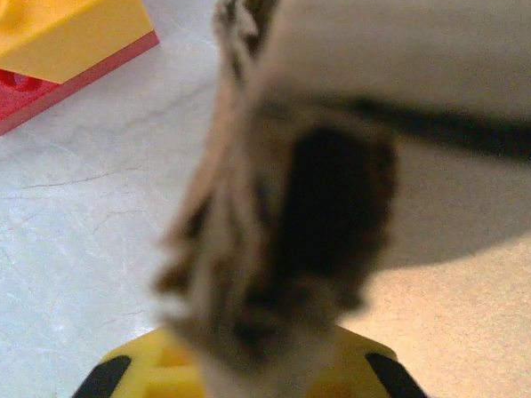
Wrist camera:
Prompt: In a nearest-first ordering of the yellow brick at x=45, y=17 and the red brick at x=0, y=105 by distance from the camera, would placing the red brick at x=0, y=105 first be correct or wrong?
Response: Wrong

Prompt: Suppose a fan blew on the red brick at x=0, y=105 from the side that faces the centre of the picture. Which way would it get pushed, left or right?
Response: Left

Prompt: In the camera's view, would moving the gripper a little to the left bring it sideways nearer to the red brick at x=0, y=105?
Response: Yes

